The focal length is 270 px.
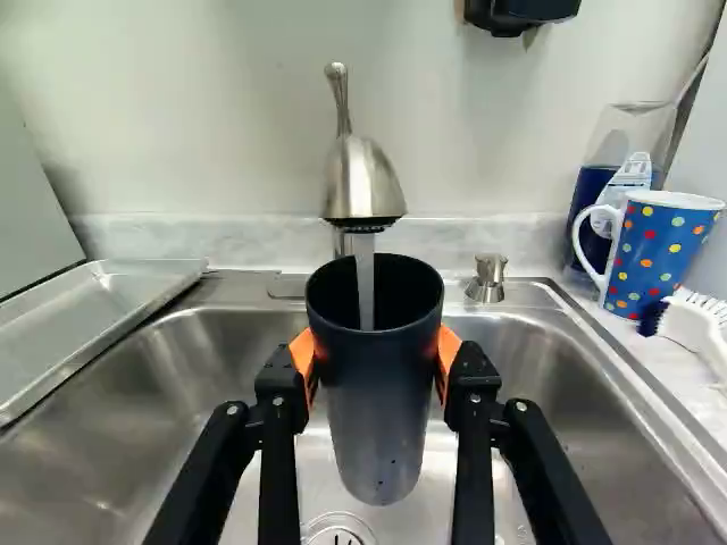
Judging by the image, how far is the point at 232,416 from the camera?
0.383ft

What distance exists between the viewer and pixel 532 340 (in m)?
0.325

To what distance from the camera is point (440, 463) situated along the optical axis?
1.195 ft

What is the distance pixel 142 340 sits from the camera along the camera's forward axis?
1.074 ft

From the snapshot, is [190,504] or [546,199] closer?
[190,504]

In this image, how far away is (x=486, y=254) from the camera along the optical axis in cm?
38.2

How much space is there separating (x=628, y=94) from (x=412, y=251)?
36.7 cm

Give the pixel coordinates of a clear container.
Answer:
(631,137)

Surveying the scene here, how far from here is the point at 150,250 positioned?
48.3 cm

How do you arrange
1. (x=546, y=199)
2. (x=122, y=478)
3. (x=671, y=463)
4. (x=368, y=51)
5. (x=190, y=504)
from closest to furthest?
(x=190, y=504), (x=671, y=463), (x=122, y=478), (x=368, y=51), (x=546, y=199)

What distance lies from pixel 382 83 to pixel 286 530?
0.463 metres

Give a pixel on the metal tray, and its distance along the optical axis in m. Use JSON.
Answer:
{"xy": [101, 303], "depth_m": 0.382}

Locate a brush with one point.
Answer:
[695, 324]

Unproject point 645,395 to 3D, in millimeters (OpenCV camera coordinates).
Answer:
(249, 101, 240)

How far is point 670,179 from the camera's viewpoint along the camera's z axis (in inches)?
11.83

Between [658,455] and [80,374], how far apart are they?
1.693 ft

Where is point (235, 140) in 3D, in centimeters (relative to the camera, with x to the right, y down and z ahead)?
(-21.4, -22.5, 41.9)

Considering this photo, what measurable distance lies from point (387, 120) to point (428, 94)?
6.5cm

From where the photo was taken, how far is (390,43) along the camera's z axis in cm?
35.3

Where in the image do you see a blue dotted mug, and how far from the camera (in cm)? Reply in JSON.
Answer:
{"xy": [662, 252], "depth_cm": 28.0}

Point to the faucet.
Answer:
(361, 181)

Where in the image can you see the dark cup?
(378, 391)

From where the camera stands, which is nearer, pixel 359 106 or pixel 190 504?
pixel 190 504
